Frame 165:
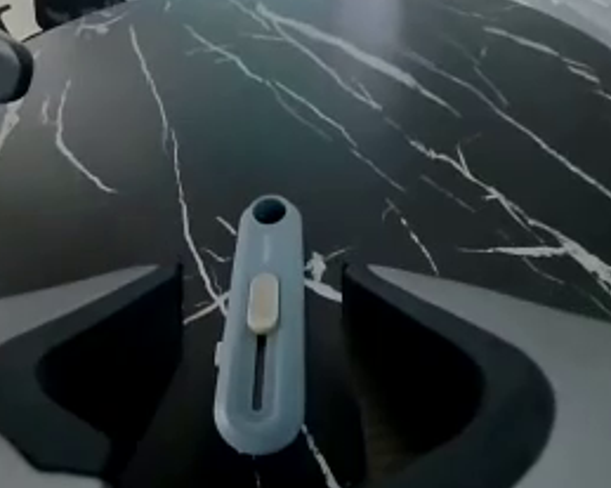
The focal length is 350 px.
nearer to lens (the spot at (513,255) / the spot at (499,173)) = The spot at (513,255)
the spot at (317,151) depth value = 22 cm
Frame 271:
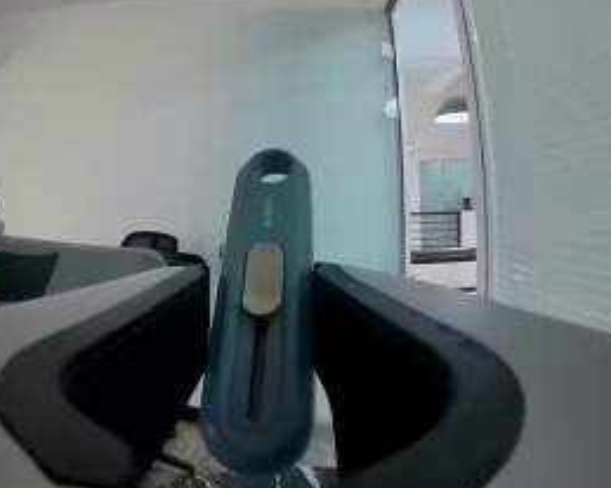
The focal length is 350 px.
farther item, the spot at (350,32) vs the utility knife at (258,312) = The spot at (350,32)
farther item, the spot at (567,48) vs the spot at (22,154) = The spot at (22,154)
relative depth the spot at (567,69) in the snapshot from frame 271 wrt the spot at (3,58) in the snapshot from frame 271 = -130 cm
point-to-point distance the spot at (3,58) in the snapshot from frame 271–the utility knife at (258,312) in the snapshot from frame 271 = 304 cm
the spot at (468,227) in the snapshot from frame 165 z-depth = 18 cm
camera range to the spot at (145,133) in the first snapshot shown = 24 cm
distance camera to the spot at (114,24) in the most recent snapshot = 176 cm
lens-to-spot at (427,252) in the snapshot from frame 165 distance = 17 cm
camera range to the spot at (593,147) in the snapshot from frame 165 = 19 cm
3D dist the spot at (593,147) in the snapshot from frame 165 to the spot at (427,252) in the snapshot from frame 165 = 14 cm
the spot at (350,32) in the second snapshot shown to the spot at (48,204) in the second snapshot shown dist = 214 cm
